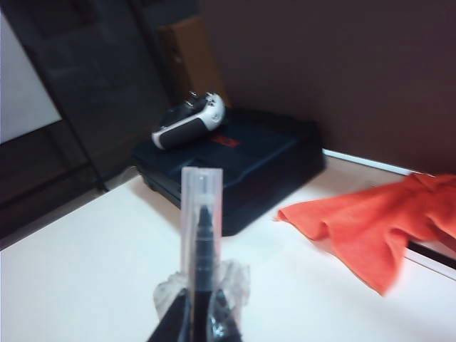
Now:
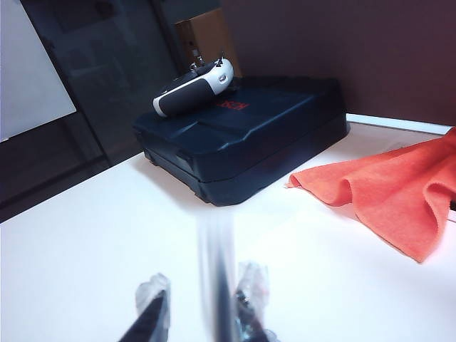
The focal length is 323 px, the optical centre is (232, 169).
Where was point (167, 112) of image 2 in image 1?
[166, 146]
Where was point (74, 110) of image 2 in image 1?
[59, 117]
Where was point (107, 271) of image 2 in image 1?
[121, 298]
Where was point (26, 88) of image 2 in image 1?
[8, 96]
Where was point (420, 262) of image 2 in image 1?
[382, 295]
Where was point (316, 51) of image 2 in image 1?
[299, 96]
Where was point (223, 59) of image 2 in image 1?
[214, 96]
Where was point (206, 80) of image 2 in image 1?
[201, 119]
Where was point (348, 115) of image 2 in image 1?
[324, 150]
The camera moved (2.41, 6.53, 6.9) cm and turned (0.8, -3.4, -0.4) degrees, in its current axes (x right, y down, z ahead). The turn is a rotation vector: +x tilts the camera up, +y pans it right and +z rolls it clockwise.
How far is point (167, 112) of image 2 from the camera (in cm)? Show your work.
Match in image 1: (166, 146)
Lens distortion: small
With the camera's turn undone = (166, 146) rotated by (-0.8, 3.4, 0.4) degrees = (186, 150)
Shift in y = 150 - 112 = 38 px
Pixels from centre = 150 - 169 = -19 px
Depth = (focal length * move down - pixels from centre * move ahead) / shift = (323 * 6.53 - (-19) * 6.9) / 38 = (2109.19 - (-131.1)) / 38 = 2240.29 / 38 = 59.0 cm
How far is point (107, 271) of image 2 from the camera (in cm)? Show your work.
Match in image 1: (121, 298)
Lens distortion: small
With the camera's turn undone = (121, 298) rotated by (-0.8, 3.4, 0.4) degrees = (141, 300)
Shift in x = 141 - 107 = 34 px
Pixels from centre = 141 - 232 = -91 px
Depth = (focal length * move right - pixels from centre * move ahead) / shift = (323 * 2.41 - (-91) * 6.9) / 34 = (778.43 - (-627.9)) / 34 = 1406.33 / 34 = 41.4 cm
